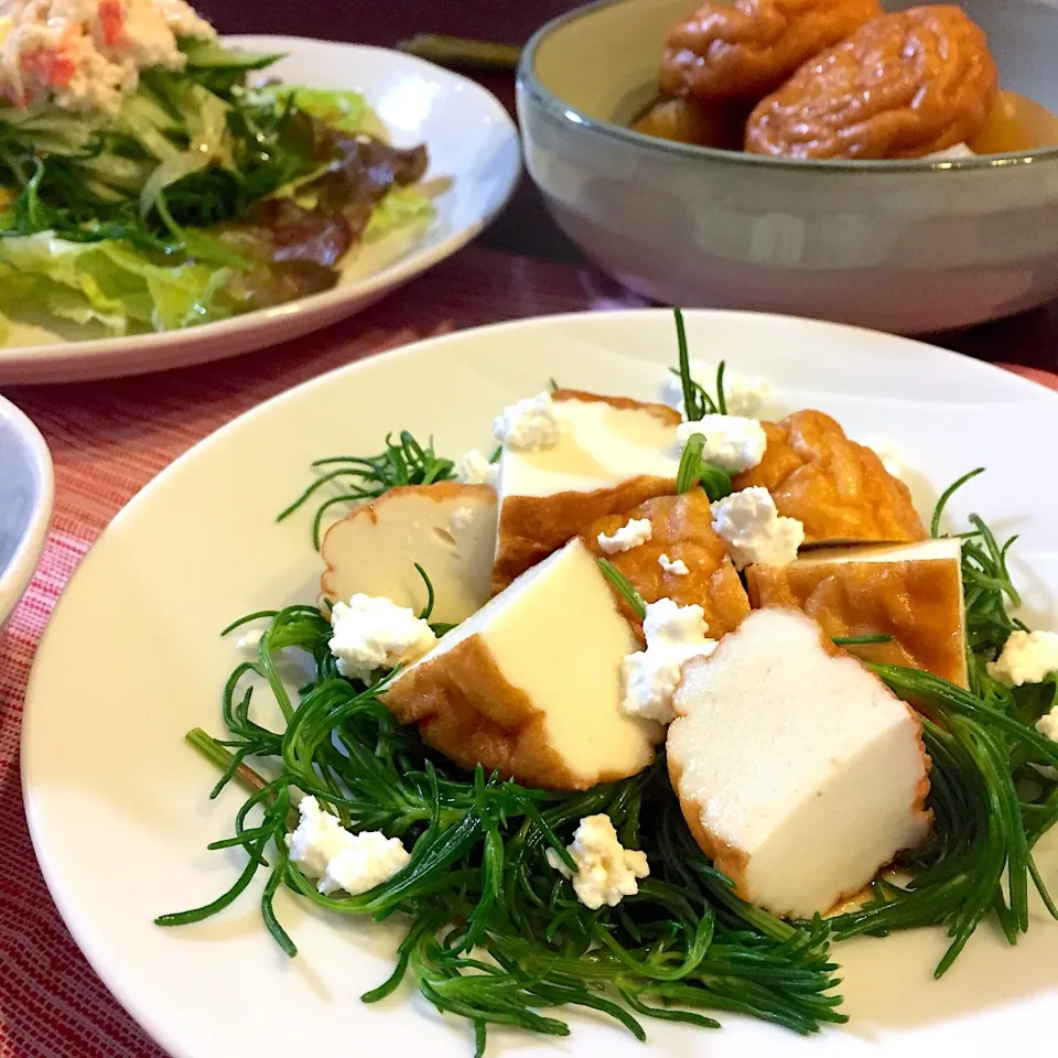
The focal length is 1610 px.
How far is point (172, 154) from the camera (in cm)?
48.2
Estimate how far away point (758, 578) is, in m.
0.315
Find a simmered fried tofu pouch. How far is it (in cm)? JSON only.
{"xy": [833, 485], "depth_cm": 32.8}
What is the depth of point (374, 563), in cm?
33.6
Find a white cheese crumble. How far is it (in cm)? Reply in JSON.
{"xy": [662, 658], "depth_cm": 30.1}
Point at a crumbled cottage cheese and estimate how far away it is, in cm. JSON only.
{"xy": [342, 852], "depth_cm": 28.3}
